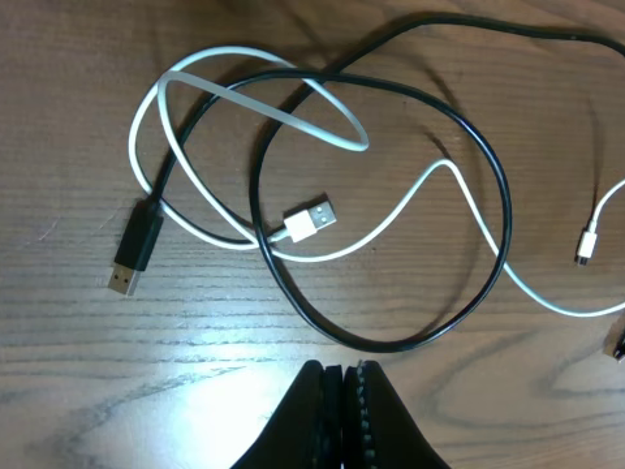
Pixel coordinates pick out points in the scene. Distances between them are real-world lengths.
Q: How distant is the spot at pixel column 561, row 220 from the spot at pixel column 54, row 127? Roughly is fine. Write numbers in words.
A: twenty-nine centimetres
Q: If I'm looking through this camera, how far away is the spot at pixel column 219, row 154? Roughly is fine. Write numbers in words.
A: twenty-one centimetres
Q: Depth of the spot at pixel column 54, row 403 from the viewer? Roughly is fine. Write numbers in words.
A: twenty-two centimetres
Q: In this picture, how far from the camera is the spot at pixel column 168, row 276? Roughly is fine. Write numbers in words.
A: twenty-two centimetres
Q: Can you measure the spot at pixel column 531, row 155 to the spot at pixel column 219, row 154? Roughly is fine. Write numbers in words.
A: nineteen centimetres
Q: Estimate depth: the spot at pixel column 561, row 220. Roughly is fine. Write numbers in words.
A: twenty-seven centimetres
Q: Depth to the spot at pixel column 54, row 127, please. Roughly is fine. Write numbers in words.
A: nineteen centimetres
